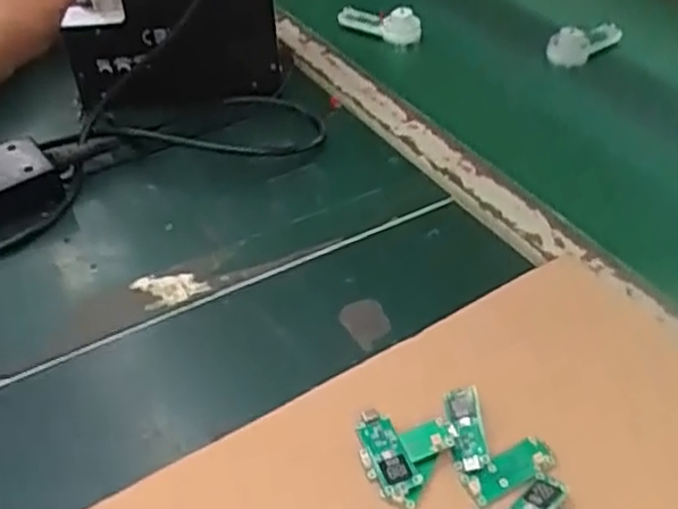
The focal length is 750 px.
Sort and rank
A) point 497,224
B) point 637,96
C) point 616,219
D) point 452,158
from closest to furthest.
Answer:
point 497,224
point 452,158
point 637,96
point 616,219

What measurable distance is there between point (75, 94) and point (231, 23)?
14.7 centimetres

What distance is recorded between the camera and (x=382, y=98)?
665 mm

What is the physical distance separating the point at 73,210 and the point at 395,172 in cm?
24.5

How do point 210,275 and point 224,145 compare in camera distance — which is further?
point 224,145

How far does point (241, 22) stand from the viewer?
0.63 m

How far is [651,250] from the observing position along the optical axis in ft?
2.73

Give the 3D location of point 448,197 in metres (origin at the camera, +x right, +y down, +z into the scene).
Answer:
(0.082, -0.043, 0.567)

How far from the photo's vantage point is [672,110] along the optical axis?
2.507 feet

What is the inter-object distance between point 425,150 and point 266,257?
0.16m

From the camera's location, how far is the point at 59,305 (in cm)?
48.9

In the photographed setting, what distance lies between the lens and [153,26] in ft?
2.00

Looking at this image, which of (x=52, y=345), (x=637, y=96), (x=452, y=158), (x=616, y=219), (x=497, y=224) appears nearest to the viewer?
(x=52, y=345)

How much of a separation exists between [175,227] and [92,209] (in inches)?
2.71

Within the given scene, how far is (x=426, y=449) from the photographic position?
0.39m

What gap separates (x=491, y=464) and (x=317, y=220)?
23.4cm

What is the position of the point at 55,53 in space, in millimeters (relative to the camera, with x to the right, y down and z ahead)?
(-261, -184, 700)

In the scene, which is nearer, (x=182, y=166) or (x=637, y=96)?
(x=182, y=166)

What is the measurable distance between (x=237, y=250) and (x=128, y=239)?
7.8 cm

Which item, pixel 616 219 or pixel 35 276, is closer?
pixel 35 276

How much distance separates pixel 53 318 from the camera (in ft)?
1.58

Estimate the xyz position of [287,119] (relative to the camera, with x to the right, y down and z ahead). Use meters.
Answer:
(-0.043, -0.113, 0.635)

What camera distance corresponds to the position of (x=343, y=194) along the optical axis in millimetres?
570
